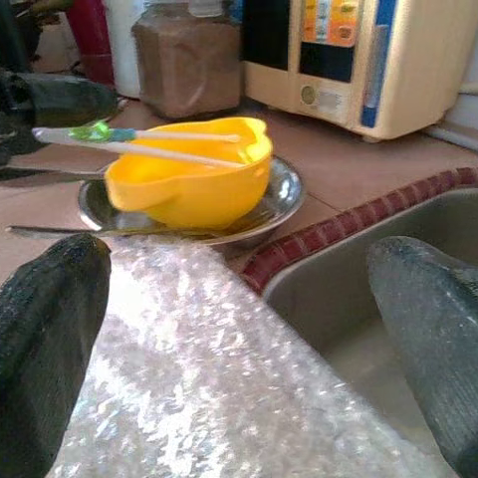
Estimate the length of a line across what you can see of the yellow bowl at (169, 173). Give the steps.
True size ≈ 10.7 cm
Opposite edges: (106, 173), (269, 173)
Size in pixels = 269 − 106 = 163 px
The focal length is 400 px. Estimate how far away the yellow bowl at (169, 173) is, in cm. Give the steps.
Depth = focal length × true size / size in pixels = 400 × 10.7 / 163 = 26.3 cm
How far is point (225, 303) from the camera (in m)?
0.180
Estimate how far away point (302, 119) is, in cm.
49.7
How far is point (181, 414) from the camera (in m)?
0.142
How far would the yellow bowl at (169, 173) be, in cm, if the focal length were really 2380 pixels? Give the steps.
Depth = focal length × true size / size in pixels = 2380 × 10.7 / 163 = 156.2 cm
